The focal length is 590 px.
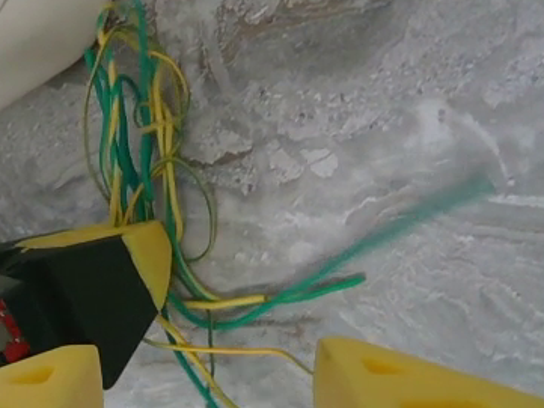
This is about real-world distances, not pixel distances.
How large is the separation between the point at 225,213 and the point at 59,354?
0.18 meters

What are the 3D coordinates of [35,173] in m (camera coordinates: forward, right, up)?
(0.317, -0.132, 0.016)

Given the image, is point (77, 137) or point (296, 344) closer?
point (296, 344)

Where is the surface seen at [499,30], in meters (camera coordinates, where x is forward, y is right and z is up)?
(0.223, 0.084, 0.064)

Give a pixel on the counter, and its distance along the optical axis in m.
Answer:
[472, 11], 0.227 m

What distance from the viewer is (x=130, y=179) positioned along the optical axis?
266 mm

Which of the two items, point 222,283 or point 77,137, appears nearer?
point 222,283

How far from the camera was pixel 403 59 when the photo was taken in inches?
9.33

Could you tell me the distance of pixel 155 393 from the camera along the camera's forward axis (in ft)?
0.90

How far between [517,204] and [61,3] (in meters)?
0.21

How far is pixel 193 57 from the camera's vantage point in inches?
10.96

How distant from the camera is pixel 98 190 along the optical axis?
0.30 meters

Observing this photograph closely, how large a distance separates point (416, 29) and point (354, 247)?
0.295 ft

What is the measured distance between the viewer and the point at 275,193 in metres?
0.26

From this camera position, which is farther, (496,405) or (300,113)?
(300,113)

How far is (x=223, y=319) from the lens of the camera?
26.1 cm

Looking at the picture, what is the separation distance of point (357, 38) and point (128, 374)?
0.19m

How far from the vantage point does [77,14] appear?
0.27m
